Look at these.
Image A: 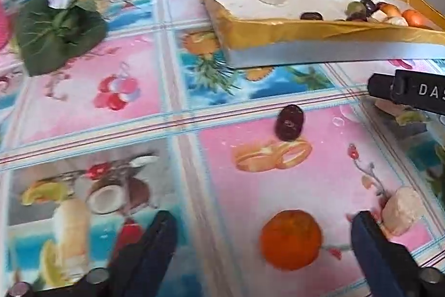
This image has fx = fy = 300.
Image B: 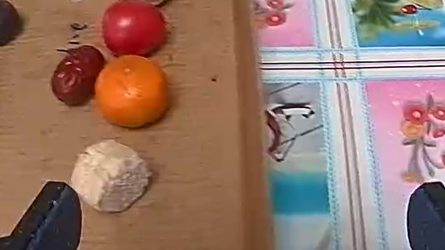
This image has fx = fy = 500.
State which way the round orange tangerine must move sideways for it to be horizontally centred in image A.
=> left
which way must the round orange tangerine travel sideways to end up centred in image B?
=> right
